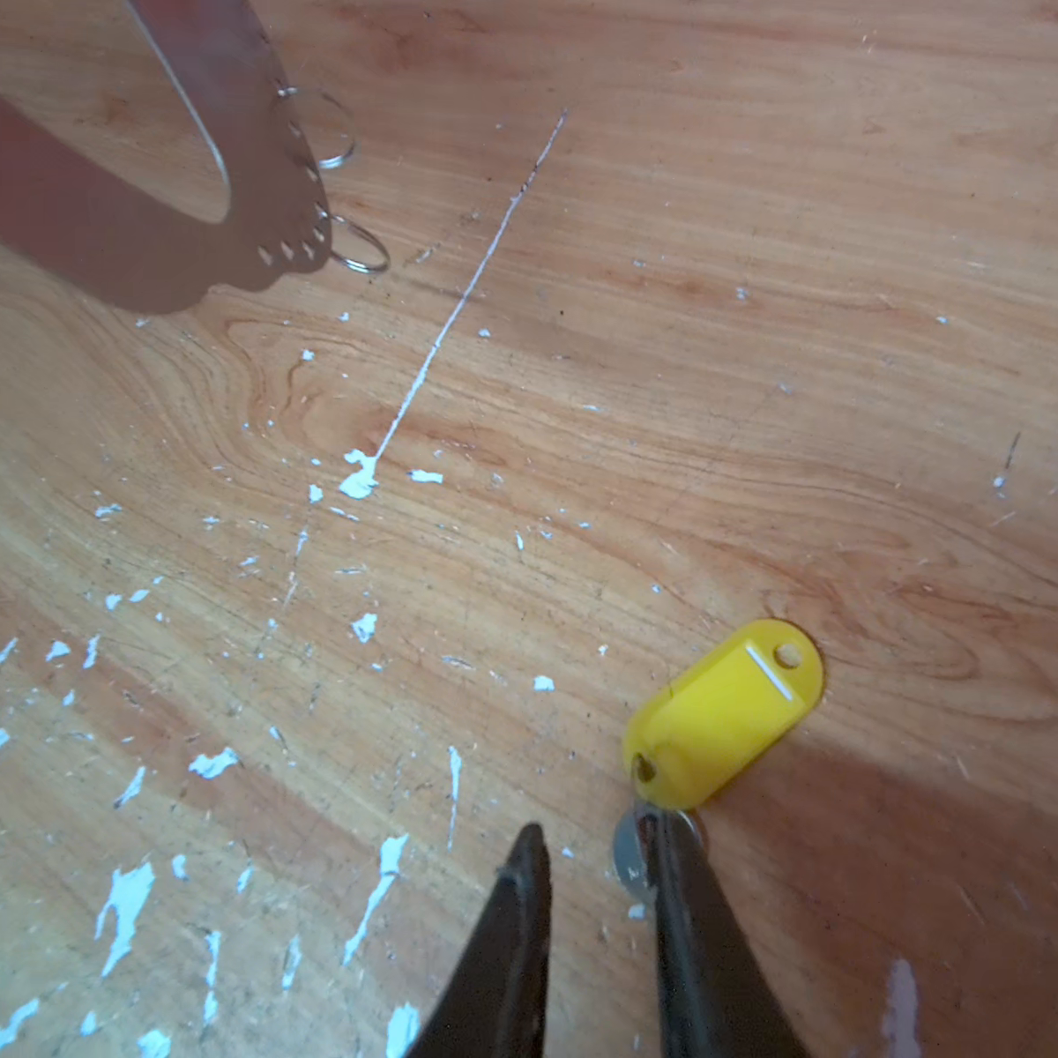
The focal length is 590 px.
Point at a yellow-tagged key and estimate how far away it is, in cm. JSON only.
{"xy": [725, 715], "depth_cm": 12.9}
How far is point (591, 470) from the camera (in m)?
0.167
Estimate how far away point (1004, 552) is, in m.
0.140
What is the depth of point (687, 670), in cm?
13.5
